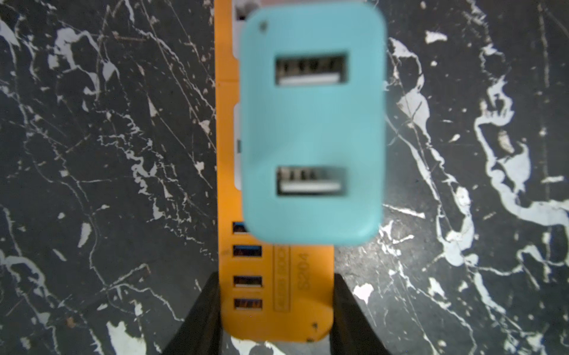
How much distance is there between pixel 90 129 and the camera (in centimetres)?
11.2

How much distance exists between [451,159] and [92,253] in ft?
0.676

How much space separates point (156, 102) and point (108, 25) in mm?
47

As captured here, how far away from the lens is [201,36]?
10.6cm

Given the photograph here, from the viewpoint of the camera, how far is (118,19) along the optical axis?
10.8cm

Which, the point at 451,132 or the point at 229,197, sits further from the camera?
the point at 451,132

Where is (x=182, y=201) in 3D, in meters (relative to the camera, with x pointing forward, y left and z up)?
(0.112, 0.054, -0.014)

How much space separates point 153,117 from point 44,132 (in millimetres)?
65

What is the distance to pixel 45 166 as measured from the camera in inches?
4.49

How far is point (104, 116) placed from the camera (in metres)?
0.111

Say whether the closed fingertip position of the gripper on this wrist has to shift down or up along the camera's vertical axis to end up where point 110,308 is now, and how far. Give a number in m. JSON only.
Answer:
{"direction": "down", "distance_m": 0.024}

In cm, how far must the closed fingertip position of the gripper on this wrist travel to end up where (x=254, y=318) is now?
1.9

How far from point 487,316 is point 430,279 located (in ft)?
0.120

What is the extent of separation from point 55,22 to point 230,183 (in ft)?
0.449

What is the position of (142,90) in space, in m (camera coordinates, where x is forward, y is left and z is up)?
(0.109, 0.075, 0.043)

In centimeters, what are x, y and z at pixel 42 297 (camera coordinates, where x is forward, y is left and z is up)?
(11.9, 14.2, -6.9)

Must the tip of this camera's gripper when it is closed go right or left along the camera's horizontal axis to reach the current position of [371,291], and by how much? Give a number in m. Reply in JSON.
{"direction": "right", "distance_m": 0.051}

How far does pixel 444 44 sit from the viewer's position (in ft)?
0.334

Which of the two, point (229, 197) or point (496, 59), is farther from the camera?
point (496, 59)

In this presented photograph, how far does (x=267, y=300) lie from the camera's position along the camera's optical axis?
0.078 m

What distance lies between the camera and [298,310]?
78 millimetres

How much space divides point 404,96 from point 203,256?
13.6cm

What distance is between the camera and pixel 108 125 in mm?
111

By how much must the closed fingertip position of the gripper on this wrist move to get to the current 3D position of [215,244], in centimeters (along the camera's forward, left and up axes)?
(1.7, 3.6, 1.4)

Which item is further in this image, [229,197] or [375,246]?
[375,246]
